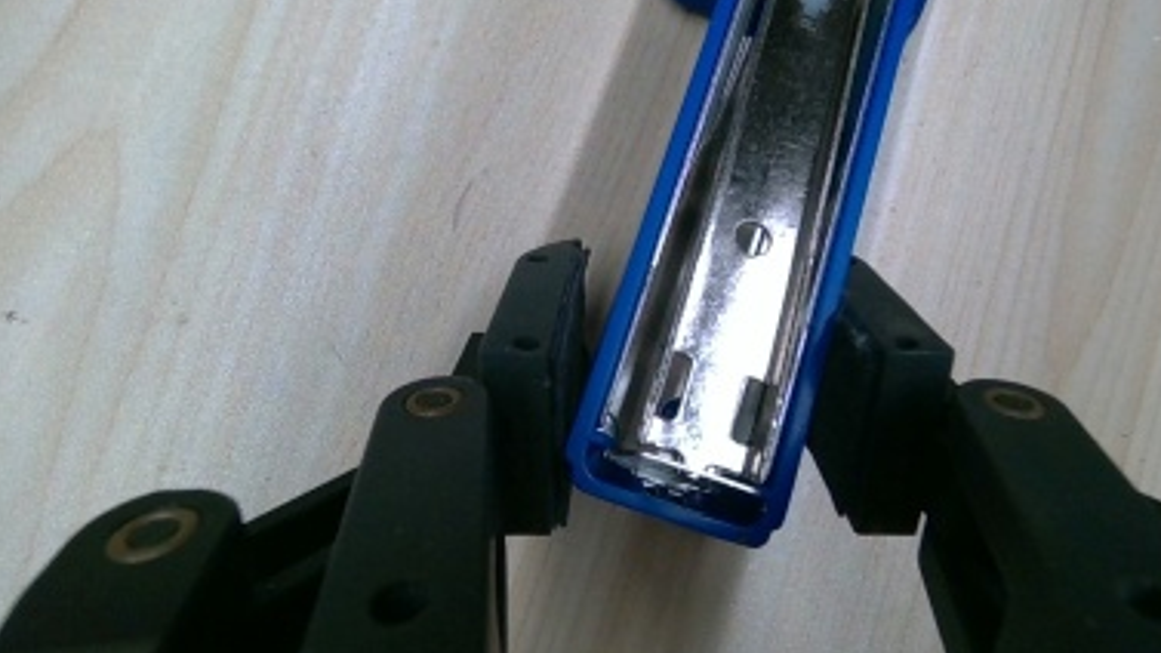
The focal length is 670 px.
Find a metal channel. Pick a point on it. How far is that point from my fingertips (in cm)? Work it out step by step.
Where the fingertips would meet: pixel (700, 311), depth: about 11.2 cm
Metal channel: pixel (716, 343), depth: about 7.7 cm
Forward = object depth - fingertip depth = 7.7 - 11.2 = -3.5 cm
Right of the fingertips: about -0.1 cm
Down from the fingertips: about 0.3 cm
Straight-line distance = sqrt(forward^2 + right^2 + down^2) = sqrt((-3.5)^2 + (-0.1)^2 + 0.3^2) = 3.5 cm
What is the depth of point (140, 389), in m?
0.106
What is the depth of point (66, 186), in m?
0.108
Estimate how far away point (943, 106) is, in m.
0.127
